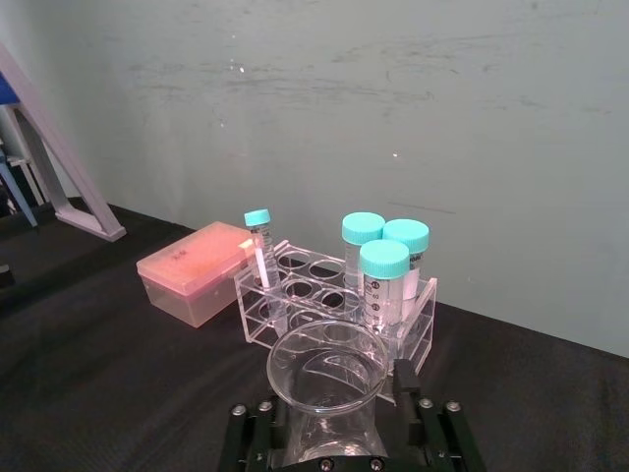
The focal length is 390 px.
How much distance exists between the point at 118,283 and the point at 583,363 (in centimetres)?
49.2

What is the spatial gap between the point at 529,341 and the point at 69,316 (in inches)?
18.46

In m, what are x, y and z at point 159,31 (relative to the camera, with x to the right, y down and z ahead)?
(-0.336, -0.446, 0.835)

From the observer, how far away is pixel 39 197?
1.486 m

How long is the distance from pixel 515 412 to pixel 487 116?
0.420 m

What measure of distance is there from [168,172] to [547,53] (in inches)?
35.30

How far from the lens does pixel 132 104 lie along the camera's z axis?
1.006 m

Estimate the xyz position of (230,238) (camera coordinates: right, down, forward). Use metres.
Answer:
(-0.095, 0.002, 0.443)

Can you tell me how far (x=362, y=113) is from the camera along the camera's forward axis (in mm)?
663

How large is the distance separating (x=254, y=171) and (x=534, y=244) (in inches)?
22.47

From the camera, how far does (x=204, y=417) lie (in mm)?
302

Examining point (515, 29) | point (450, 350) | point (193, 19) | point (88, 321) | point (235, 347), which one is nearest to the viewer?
point (450, 350)

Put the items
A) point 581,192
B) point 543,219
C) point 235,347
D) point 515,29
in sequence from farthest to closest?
point 543,219
point 581,192
point 515,29
point 235,347

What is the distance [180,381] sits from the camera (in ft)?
1.095

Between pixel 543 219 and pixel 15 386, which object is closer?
pixel 15 386

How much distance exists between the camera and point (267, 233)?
1.098 feet

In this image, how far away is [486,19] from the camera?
1.662ft

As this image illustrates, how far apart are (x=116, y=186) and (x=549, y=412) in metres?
1.296

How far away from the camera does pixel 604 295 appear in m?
0.580

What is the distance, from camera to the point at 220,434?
29.0 centimetres

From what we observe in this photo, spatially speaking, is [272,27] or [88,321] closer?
[88,321]

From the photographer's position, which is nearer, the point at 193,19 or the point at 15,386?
the point at 15,386

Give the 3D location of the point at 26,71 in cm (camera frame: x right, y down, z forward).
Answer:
(-92.3, -53.1, 123.0)
